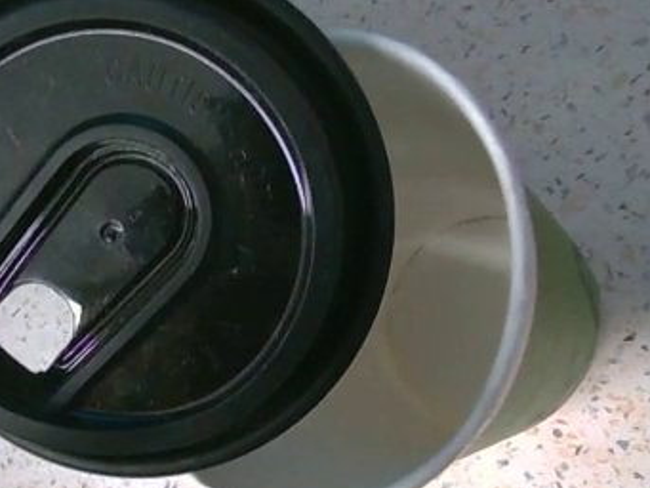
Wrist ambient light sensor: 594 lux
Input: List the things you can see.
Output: A black plastic lid, a green paper cup and a speckled light surface.
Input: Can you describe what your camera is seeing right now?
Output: A shiny black plastic lid with a raised, rounded channel on top covers the left side of the view. Behind it is an open paper cup with a pale interior and a green outside. Both are seen against a light speckled surface.
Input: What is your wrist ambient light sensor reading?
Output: 594 lux
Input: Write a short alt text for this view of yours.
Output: Black lid partly covering an empty green paper cup
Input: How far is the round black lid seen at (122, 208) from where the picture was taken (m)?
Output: 0.112
